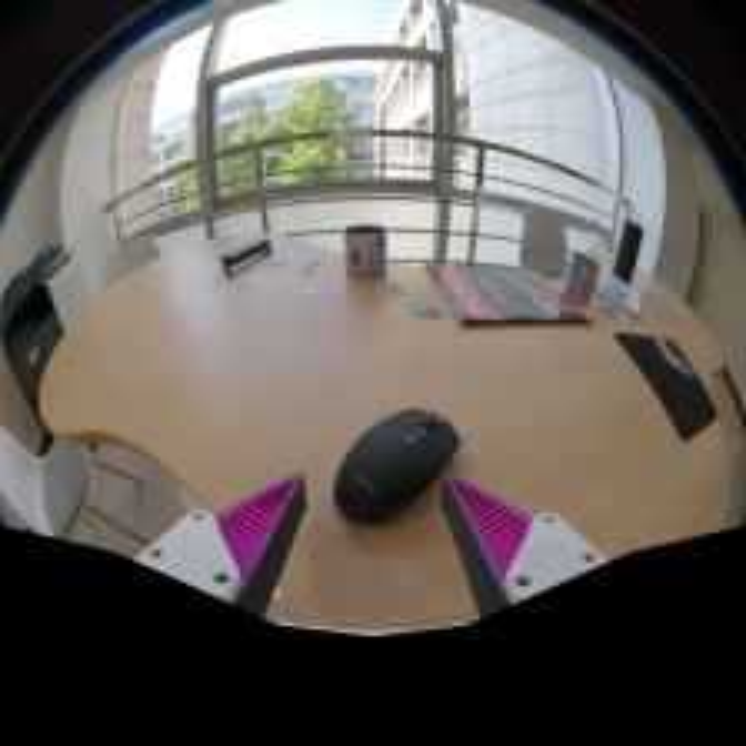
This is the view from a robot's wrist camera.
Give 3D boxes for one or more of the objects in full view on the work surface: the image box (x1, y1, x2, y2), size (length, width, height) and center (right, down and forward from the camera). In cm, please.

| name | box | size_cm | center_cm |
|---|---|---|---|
| black computer mouse | [333, 410, 460, 523] | [10.1, 5.5, 3.7] | [1.7, 6.8, 20.5] |

